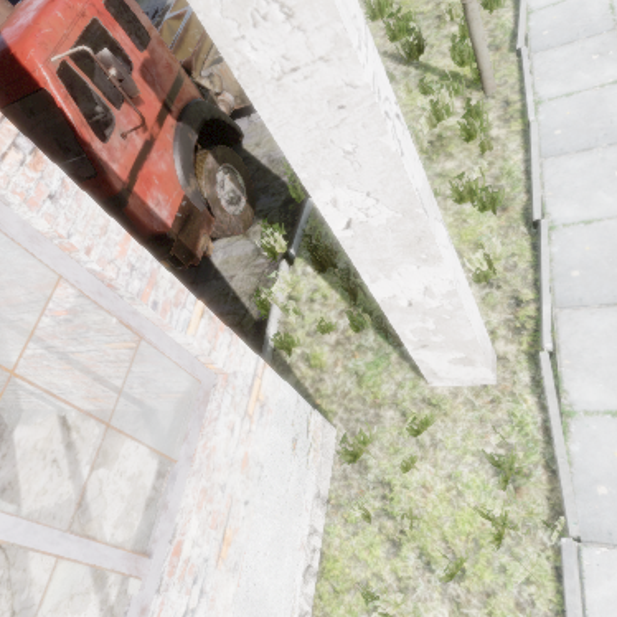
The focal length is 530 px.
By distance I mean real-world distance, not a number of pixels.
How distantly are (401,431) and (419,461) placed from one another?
1.07 ft

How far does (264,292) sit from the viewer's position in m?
6.66

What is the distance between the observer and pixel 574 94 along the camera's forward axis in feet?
20.9

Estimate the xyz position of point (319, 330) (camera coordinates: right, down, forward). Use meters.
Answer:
(0.10, 0.24, 5.99)

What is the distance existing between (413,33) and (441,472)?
6.96 meters

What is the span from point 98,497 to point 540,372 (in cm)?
406

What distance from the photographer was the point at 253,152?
876 cm

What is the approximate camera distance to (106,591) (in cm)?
411

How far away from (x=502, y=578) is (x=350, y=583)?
1.21 meters

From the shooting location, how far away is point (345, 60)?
2372mm

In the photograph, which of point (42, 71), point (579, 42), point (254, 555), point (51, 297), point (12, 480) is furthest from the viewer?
point (579, 42)

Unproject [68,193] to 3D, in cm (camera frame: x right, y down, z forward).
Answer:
(-126, -60, 266)

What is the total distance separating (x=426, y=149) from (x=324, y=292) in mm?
2322

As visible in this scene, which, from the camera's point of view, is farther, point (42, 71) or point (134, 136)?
point (134, 136)

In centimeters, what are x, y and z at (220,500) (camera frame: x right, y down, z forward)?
(-61, 129, 359)

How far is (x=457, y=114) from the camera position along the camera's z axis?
23.2 feet

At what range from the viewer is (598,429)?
4398mm

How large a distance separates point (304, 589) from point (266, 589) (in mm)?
623

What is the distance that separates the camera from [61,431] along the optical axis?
5305 mm

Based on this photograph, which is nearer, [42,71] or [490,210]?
[42,71]

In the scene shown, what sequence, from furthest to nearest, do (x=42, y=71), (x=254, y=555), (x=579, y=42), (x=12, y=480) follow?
1. (x=579, y=42)
2. (x=12, y=480)
3. (x=42, y=71)
4. (x=254, y=555)

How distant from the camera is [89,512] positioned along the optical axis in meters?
4.59

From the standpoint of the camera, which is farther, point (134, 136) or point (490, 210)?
point (490, 210)
